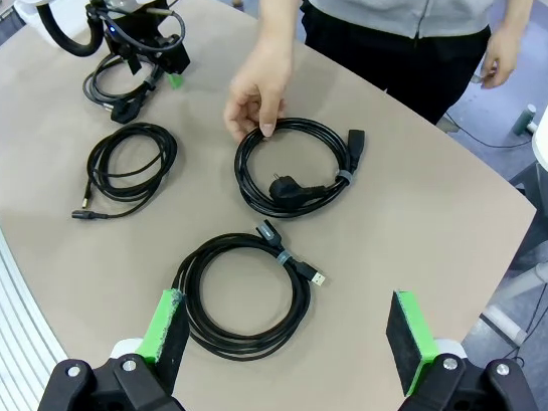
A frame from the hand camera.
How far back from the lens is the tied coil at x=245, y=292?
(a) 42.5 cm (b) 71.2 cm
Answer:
(a) 42.5 cm
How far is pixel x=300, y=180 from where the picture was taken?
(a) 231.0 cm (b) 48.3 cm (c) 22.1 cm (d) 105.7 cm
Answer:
(b) 48.3 cm
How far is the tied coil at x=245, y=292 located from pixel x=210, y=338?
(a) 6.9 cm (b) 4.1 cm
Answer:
(a) 6.9 cm
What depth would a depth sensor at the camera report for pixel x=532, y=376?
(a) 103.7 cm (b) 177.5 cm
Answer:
(a) 103.7 cm
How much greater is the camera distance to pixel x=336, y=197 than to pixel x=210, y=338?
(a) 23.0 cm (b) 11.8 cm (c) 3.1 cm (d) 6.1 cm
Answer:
(d) 6.1 cm
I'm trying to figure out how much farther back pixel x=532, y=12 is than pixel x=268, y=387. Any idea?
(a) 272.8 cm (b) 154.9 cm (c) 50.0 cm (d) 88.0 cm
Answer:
(b) 154.9 cm
